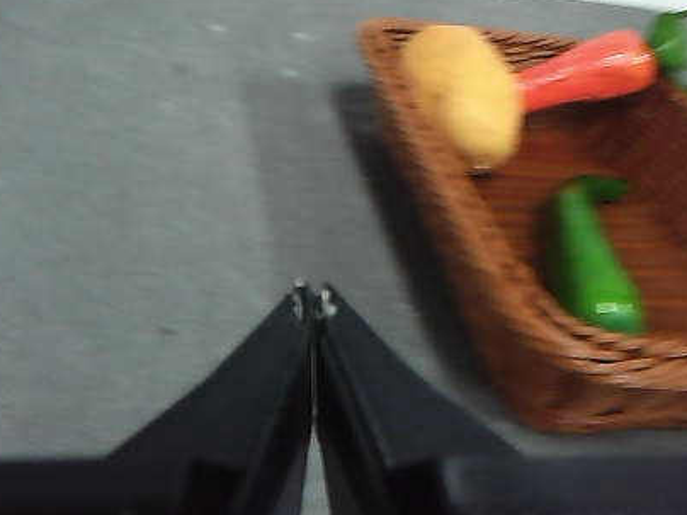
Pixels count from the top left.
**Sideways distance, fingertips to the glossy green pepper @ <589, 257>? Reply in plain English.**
My estimate is 116 mm right.

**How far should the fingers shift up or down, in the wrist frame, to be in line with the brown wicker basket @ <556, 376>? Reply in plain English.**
Nudge it 88 mm down.

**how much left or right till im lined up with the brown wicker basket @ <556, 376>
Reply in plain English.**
Maybe 81 mm right.

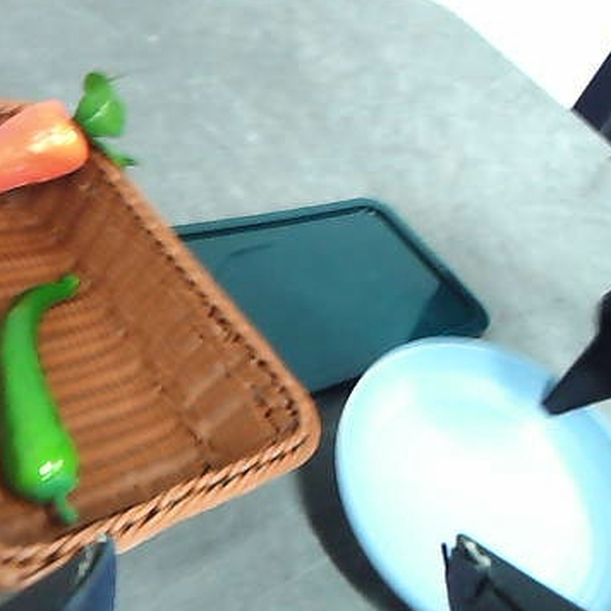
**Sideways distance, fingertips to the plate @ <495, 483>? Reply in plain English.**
My estimate is 132 mm right.

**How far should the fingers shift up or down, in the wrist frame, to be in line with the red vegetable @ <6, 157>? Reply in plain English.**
Nudge it 49 mm up.

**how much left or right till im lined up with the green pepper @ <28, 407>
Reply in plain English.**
Maybe 119 mm left.

